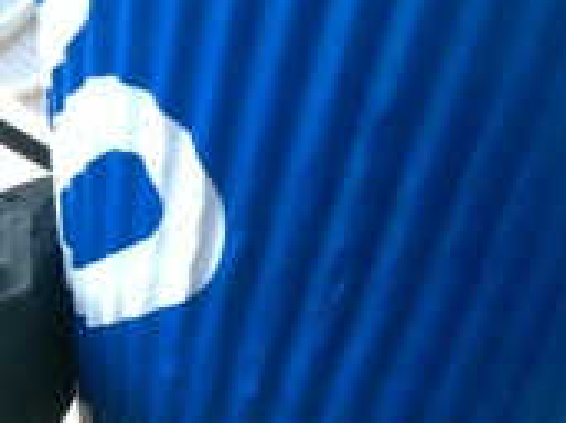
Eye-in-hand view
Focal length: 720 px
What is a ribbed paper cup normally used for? Holding drinks
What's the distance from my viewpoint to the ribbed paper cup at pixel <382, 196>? Depth: 5.6 centimeters.
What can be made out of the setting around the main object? Very little, just a bright, pale background
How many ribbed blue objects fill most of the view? One
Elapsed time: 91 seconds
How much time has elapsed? 91 seconds
